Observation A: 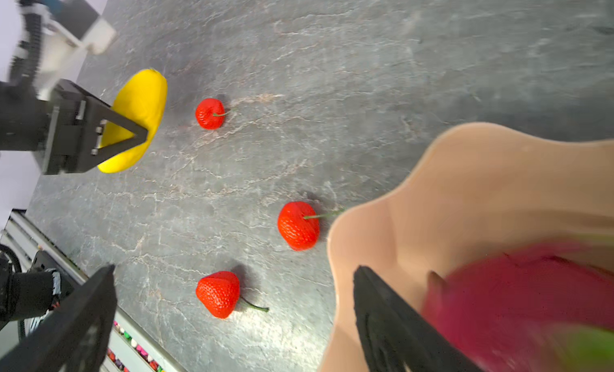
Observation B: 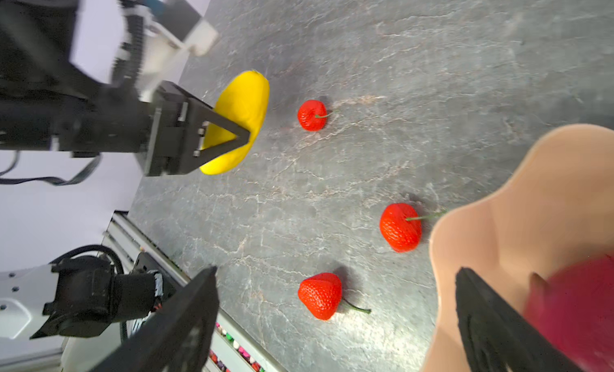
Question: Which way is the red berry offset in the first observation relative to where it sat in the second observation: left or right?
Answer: left

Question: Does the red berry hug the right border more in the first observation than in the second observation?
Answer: no

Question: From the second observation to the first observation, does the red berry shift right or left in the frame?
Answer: left

